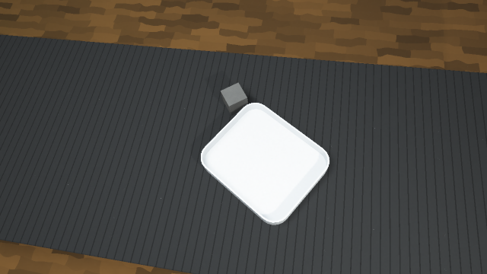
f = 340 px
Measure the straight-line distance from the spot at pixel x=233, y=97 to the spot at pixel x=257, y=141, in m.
0.121
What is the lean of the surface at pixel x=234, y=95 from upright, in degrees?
90
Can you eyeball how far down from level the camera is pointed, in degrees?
66
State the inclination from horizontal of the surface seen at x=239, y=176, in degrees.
0
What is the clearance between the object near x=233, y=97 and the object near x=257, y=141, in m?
0.007
